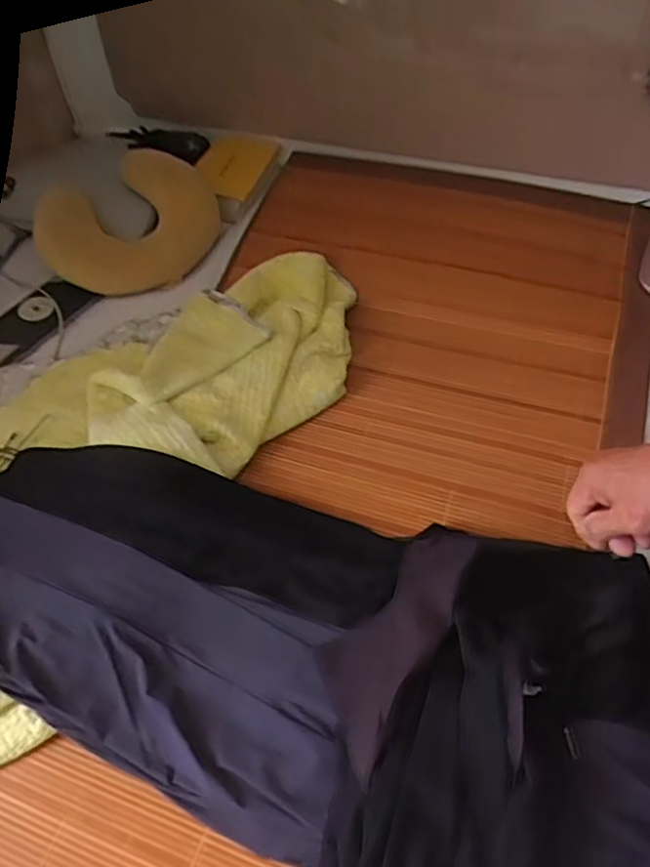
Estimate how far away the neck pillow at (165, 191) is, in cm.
117.1
